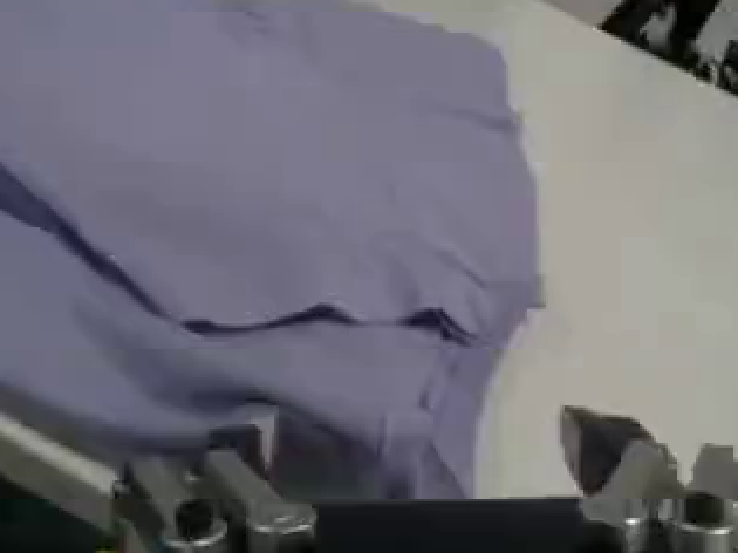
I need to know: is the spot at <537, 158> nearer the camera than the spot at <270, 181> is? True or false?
False.

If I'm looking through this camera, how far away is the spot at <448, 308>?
35.1 centimetres.

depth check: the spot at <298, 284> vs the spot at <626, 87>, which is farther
The spot at <626, 87>.

